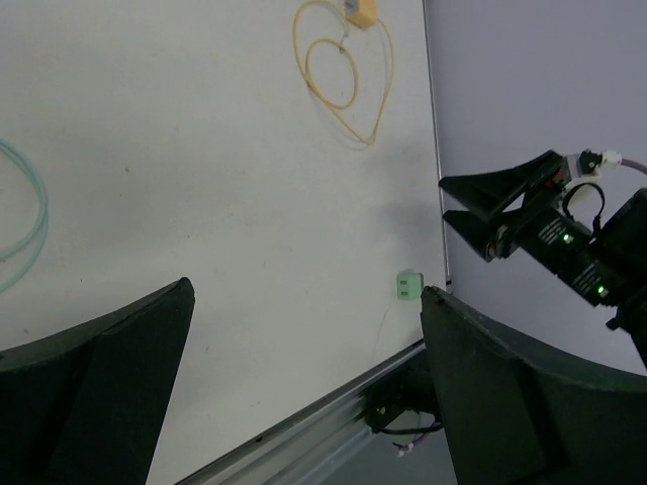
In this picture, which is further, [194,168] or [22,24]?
[194,168]

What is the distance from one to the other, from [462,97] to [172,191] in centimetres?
67.4

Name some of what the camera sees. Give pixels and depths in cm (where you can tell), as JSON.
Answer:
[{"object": "green adapter", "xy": [408, 286], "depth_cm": 64.0}, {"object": "plug", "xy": [359, 10]}]

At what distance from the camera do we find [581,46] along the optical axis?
26.41 inches

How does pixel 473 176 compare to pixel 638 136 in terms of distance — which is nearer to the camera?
pixel 473 176

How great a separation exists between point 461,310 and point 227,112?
364 millimetres

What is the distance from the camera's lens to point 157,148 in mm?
351

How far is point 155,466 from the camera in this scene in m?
0.340

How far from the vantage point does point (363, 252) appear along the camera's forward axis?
58.4cm

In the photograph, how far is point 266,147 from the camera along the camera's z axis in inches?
17.65

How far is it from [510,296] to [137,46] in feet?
2.478

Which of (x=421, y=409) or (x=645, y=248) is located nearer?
(x=645, y=248)

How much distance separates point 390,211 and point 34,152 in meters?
0.483

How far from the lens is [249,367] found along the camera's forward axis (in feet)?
1.376

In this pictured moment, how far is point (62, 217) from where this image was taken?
294mm

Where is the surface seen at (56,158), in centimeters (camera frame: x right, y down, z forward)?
(-19.8, -6.5, 29.2)

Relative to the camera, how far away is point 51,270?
28.7 cm

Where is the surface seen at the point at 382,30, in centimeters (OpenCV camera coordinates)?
(10.0, -35.4, 64.9)
